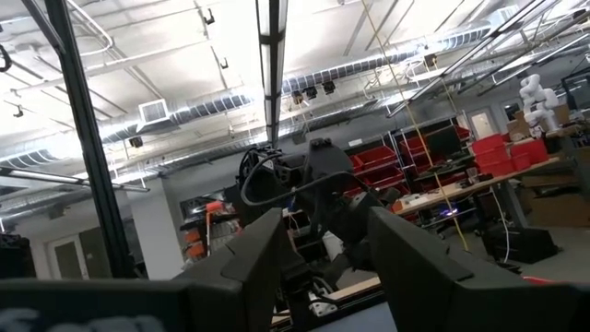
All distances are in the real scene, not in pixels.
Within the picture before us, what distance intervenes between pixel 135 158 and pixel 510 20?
532.2 cm

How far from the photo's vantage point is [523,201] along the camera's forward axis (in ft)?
10.80

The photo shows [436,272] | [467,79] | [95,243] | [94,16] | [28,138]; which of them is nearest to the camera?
[436,272]

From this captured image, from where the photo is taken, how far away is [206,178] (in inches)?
187.31

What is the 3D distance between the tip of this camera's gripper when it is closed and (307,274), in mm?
640

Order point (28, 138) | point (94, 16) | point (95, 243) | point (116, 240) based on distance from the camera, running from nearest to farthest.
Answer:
point (116, 240) < point (94, 16) < point (28, 138) < point (95, 243)

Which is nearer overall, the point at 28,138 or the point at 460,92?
the point at 28,138

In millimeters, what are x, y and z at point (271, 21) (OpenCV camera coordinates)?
(-147, -879, 1790)

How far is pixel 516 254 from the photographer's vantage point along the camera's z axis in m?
2.59

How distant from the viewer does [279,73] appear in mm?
2470

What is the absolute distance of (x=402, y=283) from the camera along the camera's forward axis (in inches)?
3.14

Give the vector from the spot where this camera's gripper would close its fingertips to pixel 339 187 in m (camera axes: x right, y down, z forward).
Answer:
(0.055, 0.011, 0.337)

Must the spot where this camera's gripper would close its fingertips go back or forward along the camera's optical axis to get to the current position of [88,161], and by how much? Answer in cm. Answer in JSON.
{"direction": "forward", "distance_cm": 56.5}

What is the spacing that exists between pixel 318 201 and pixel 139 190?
15.798 feet

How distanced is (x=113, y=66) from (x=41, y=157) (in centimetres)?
154.7

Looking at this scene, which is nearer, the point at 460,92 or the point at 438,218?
the point at 438,218

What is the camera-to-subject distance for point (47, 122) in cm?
312.7

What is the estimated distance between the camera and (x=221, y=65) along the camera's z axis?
10.800 ft

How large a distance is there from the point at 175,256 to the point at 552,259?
4.41 meters

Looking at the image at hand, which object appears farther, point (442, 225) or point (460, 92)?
point (460, 92)

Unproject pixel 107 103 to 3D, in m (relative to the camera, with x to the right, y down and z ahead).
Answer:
(-2.143, -0.729, 3.372)

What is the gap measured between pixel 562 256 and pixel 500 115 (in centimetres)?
318.2

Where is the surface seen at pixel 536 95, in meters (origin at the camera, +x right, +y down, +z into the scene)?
(2.284, -0.689, 2.813)

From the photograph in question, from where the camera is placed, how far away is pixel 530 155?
8.474ft

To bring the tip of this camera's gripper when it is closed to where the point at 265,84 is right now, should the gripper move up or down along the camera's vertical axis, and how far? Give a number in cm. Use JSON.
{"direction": "up", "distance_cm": 75.6}

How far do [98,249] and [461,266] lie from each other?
5239mm

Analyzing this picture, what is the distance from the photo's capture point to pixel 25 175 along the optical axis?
335.2 centimetres
